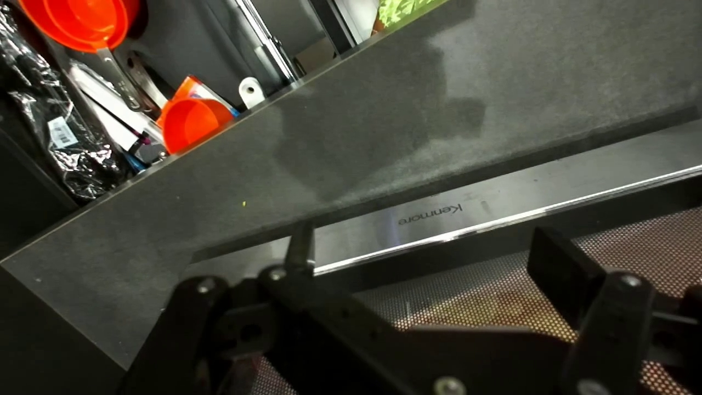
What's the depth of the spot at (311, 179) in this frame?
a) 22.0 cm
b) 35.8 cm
b
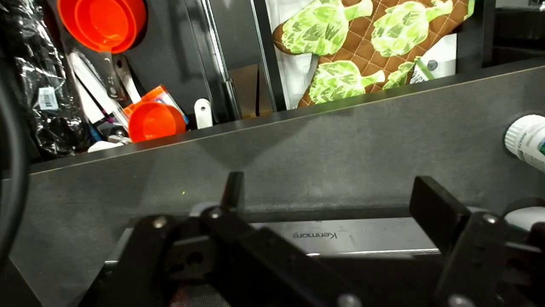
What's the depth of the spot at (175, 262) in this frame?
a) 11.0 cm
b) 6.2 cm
a
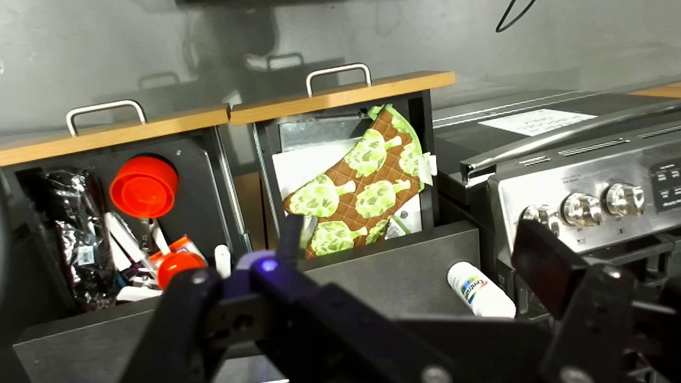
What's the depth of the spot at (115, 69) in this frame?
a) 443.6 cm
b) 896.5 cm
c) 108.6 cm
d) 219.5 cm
c
